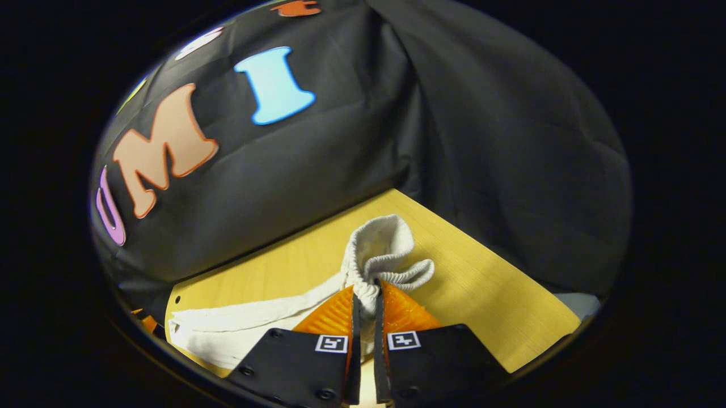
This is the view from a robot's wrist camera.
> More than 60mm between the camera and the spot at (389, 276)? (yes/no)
Yes.
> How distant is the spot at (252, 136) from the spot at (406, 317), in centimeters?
About 46.7cm.
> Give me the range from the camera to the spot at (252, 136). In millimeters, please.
About 340mm.
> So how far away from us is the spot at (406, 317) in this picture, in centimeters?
About 7.4cm.
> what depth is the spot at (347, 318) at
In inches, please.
About 2.9in.
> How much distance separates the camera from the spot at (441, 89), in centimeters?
About 38.3cm.
